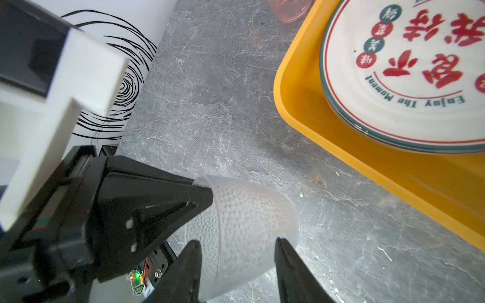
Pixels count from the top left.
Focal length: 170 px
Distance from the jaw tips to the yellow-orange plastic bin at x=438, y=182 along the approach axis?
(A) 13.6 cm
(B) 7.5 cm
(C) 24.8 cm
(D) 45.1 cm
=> (B)
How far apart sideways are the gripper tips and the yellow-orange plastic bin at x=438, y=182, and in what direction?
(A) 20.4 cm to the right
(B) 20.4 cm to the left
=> (A)
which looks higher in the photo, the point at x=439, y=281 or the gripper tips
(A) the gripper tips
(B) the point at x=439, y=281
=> (A)
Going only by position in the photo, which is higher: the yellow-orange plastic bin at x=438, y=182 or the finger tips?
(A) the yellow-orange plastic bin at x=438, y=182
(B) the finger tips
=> (A)
